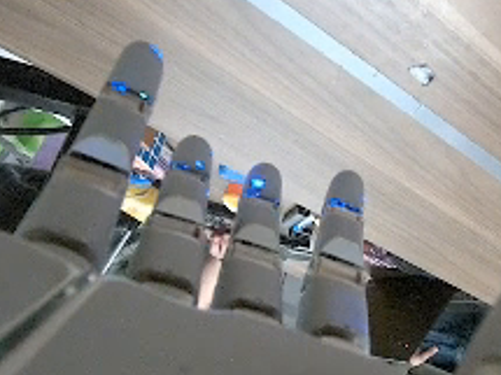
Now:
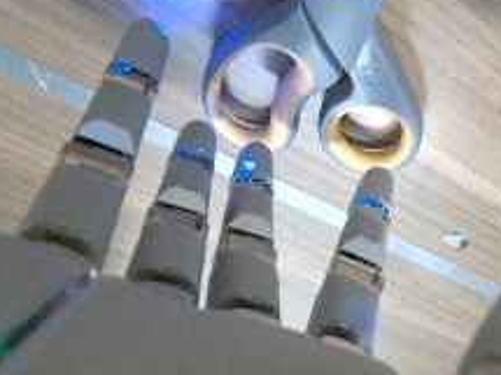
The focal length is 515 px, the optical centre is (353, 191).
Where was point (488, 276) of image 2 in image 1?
[453, 122]
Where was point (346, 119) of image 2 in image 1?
out of view
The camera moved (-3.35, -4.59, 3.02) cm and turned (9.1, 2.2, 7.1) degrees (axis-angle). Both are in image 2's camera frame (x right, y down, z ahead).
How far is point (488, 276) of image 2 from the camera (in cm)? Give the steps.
In image 1: (453, 122)
Lens distortion: small, but non-square pixels can throw off triangulation
Depth ≈ 34.4 cm
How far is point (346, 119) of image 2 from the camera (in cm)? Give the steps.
In image 1: out of view, so can't triangulate
Depth ≈ 21.5 cm
